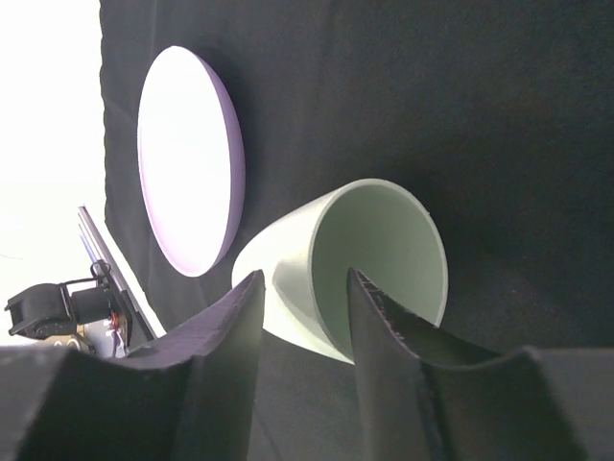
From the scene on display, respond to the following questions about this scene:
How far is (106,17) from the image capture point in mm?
524

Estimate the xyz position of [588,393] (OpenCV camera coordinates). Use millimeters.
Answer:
(23, 13, 31)

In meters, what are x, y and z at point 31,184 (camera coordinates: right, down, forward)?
(-0.602, -0.110, 0.805)

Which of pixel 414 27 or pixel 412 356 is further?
pixel 414 27

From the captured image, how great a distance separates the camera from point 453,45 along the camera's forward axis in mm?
157

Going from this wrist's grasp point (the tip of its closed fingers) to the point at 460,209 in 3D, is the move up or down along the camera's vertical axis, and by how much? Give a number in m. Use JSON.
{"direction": "up", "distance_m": 0.029}

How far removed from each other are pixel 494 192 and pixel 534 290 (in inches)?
1.64

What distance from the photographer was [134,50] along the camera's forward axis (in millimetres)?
449

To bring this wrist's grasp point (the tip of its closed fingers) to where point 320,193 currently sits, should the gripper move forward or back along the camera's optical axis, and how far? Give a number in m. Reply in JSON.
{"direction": "forward", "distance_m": 0.082}

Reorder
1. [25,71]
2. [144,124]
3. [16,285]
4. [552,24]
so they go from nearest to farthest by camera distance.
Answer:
[552,24] → [144,124] → [25,71] → [16,285]

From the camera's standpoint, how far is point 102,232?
2.471 feet

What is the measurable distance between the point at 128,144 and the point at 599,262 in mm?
538

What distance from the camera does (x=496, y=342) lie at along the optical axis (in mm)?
160

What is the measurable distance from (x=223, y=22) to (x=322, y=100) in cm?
13.6

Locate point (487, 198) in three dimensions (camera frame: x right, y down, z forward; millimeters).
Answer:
(75, -15, 155)

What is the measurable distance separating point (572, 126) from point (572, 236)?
0.128 ft

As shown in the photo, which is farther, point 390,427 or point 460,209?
point 460,209

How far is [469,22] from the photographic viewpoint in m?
0.151

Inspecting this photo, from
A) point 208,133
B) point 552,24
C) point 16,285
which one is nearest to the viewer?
point 552,24

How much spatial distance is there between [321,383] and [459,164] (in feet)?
0.565

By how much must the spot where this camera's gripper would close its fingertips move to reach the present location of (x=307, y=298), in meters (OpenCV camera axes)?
(0.001, 0.005, -0.016)

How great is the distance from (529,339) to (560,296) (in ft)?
0.074

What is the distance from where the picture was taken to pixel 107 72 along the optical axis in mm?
552

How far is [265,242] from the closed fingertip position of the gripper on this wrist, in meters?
0.037

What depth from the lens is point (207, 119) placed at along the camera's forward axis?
31.6 centimetres

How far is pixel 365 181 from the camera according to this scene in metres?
0.150
